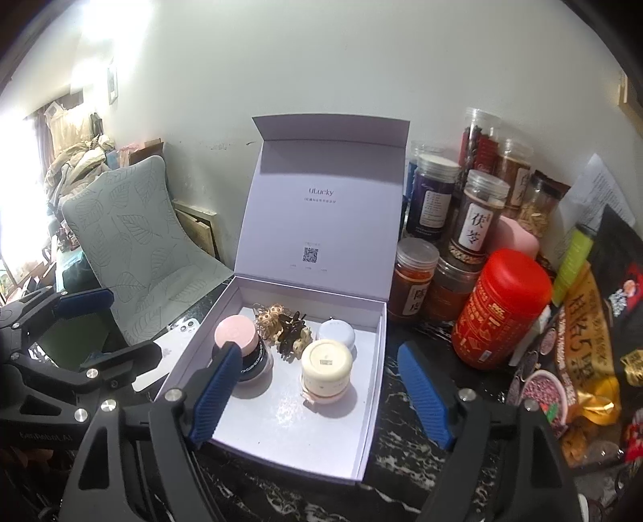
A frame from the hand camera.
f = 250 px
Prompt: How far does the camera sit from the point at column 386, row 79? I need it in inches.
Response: 12.4 in

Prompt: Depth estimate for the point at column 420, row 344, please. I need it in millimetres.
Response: 330 mm

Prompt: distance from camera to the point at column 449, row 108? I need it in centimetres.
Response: 28.6 cm

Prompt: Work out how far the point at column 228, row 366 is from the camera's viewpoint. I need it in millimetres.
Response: 101 mm

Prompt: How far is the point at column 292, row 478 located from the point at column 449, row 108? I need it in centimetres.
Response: 54.6 cm

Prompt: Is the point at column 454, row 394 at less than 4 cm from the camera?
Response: no

